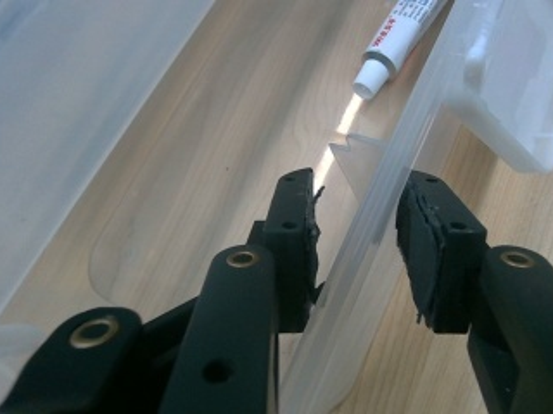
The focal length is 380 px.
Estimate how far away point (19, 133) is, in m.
0.276
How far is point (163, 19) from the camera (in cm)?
28.3
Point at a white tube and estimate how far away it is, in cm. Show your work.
Pixel: (384, 62)
Endpoints: (377, 31), (408, 52)
Span in pixels = sqrt((408 - 377)**2 + (52 - 31)**2) = 37 px
Actual span ~ 2.0 cm
Distance = focal length * actual span / span in pixels = 380 * 2.0 / 37 = 20.5 cm
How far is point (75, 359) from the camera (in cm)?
5.1
